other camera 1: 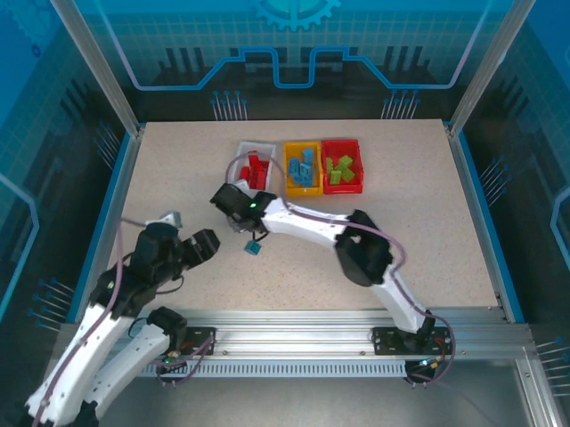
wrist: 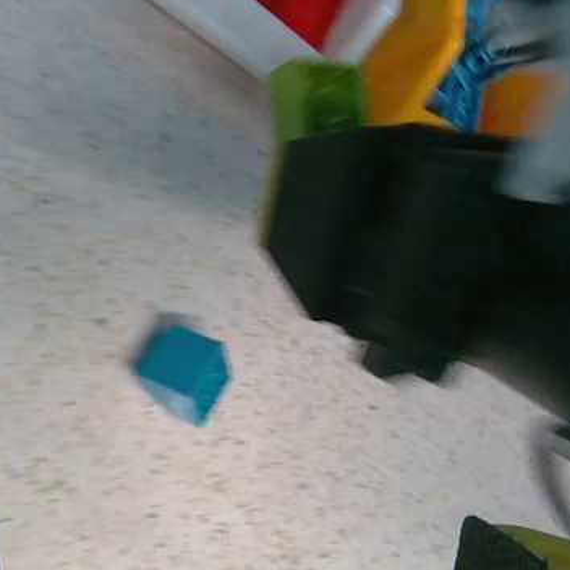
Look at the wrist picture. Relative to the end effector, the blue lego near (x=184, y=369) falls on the left.
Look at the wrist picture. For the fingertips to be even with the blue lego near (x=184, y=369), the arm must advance 6.9 inches.
